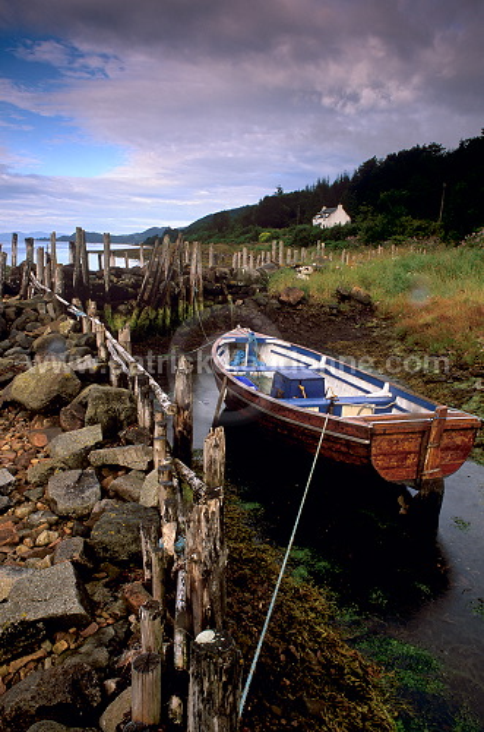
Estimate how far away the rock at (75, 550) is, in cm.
415.6
